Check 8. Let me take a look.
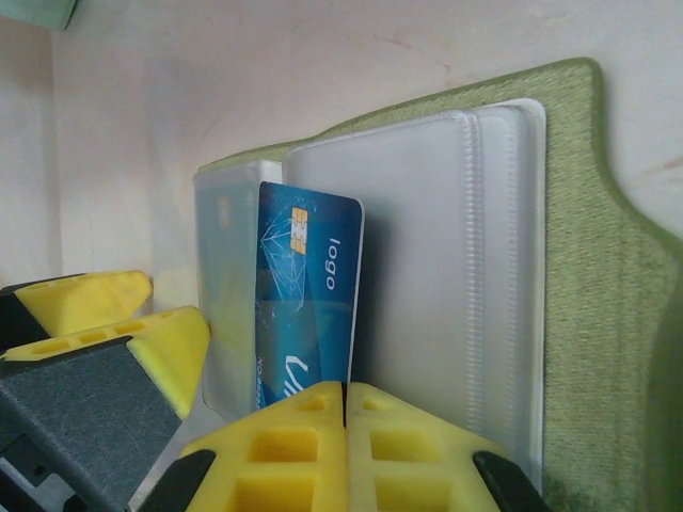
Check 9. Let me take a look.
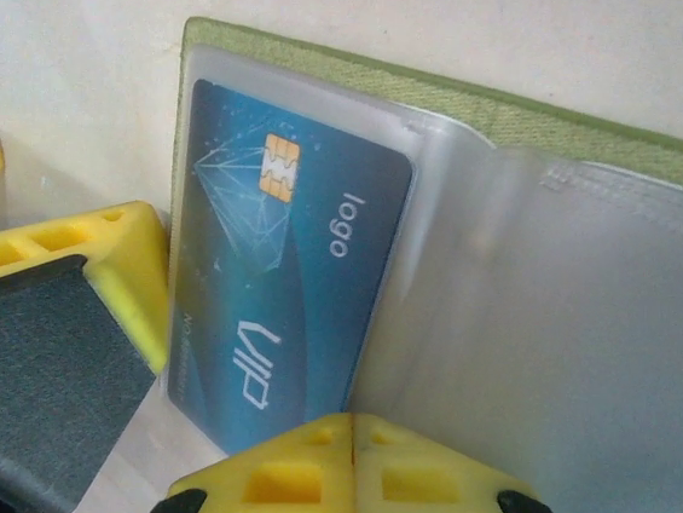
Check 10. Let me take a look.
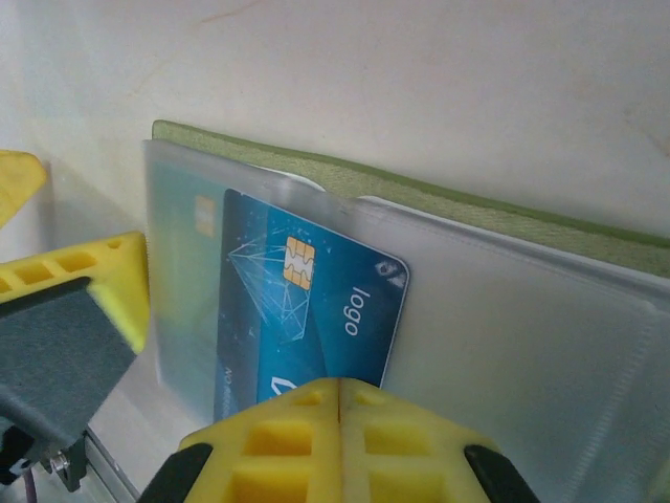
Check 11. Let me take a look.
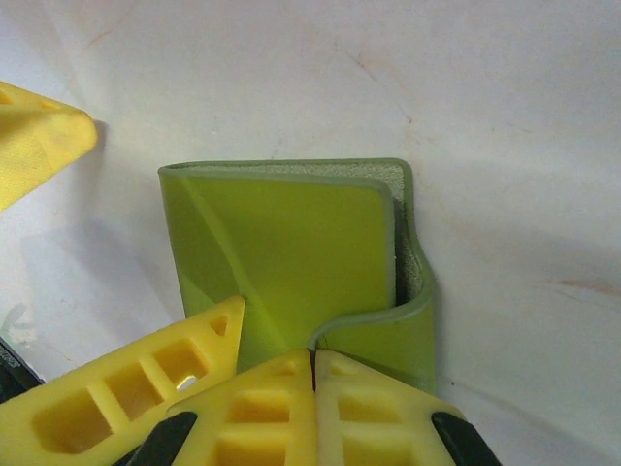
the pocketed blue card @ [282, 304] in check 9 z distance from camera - 10 centimeters.
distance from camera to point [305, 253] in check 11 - 9 centimeters.
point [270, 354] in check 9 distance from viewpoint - 10 centimeters.
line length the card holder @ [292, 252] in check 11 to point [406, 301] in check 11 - 3 centimeters.
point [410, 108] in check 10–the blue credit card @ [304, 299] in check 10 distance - 5 centimeters.
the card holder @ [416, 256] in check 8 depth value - 9 centimeters.
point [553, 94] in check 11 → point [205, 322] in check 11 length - 9 centimeters.
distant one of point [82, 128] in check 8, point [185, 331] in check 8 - Point [82, 128] in check 8.
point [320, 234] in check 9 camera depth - 9 centimeters.
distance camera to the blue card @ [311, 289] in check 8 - 10 centimeters.
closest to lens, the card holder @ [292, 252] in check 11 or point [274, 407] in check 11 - Point [274, 407] in check 11.
